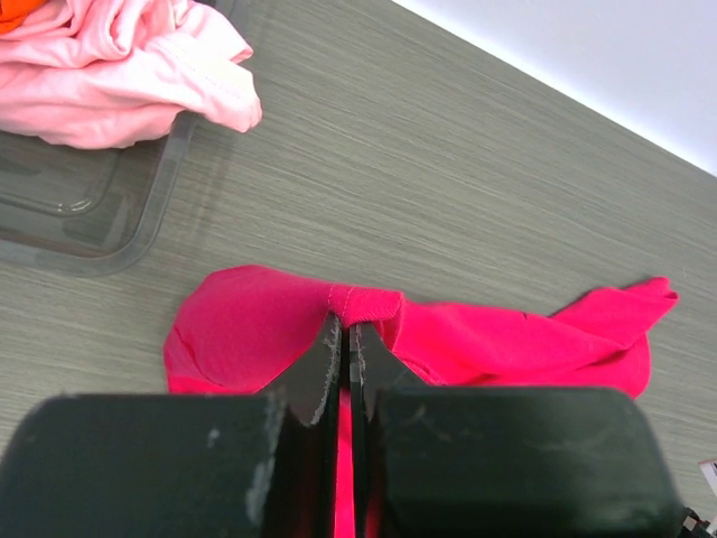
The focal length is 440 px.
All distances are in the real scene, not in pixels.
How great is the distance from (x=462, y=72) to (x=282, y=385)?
568 millimetres

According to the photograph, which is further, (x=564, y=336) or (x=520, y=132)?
(x=520, y=132)

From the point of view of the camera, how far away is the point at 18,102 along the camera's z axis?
301 mm

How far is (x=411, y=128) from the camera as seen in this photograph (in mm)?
507

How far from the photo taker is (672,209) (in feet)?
2.184

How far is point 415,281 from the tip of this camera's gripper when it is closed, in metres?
0.317

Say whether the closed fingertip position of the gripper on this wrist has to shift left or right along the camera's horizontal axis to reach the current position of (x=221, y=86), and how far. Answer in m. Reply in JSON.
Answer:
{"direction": "left", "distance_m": 0.092}

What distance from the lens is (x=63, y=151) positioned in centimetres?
35.8

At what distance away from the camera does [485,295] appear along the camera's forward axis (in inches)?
19.34

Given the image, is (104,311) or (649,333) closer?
(104,311)

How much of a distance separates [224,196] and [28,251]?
6.72 inches

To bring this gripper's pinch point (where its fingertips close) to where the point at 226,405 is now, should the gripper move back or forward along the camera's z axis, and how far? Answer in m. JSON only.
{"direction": "back", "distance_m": 0.115}

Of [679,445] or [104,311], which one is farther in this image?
[679,445]

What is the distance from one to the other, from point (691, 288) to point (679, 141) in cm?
23.7

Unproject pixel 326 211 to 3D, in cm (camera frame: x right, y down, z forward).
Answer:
(-3.3, -6.0, 44.0)

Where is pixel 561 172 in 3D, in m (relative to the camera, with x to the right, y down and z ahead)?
(0.272, -0.134, 0.588)

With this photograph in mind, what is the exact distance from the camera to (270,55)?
0.458 m

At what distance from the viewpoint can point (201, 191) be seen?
0.397 metres

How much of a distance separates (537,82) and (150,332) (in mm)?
585

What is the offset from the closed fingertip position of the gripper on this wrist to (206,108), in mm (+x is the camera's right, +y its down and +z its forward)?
(-103, -132, 154)

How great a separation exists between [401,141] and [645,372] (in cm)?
41.2

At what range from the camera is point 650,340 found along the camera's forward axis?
1.893ft

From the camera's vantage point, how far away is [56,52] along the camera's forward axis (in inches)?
11.25

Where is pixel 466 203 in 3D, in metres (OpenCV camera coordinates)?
(0.125, -0.079, 0.512)

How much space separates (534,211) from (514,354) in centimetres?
19.6

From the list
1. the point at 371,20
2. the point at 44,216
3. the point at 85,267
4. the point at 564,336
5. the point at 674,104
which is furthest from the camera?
the point at 674,104

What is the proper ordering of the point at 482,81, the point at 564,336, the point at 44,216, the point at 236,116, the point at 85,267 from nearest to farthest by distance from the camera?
the point at 85,267
the point at 236,116
the point at 44,216
the point at 564,336
the point at 482,81
